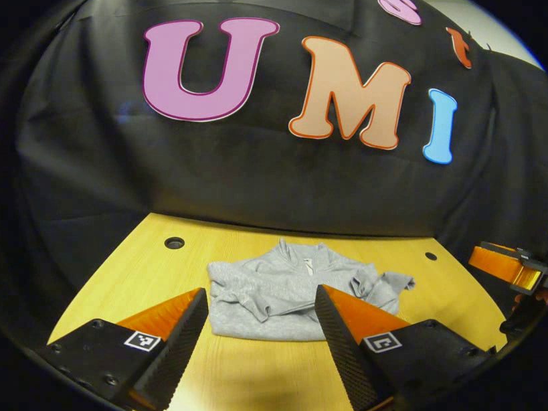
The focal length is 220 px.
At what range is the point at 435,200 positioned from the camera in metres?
0.601

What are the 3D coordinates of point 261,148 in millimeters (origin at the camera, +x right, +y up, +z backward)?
(-30, 154, -491)

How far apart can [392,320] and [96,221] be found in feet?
2.378

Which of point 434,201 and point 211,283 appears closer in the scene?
point 211,283

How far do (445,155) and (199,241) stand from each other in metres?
0.807

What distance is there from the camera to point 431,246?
668mm

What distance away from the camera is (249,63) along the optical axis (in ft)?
1.225

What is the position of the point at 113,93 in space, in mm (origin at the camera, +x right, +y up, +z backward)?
(-411, 325, -360)

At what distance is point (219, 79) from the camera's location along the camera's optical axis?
39.0 cm

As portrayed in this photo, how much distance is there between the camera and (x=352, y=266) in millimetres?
512

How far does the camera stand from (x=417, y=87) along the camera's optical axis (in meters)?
0.409

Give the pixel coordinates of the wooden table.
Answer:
[265, 381]

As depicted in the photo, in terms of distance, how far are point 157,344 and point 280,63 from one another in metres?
0.533

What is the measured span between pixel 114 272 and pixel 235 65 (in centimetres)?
58.5

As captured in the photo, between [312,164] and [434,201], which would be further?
[434,201]

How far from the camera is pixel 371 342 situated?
67 mm

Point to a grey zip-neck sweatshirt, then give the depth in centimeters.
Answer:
(284, 294), 41.3 centimeters

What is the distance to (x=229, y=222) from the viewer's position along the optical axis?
1.999 feet

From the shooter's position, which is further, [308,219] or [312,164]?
[308,219]
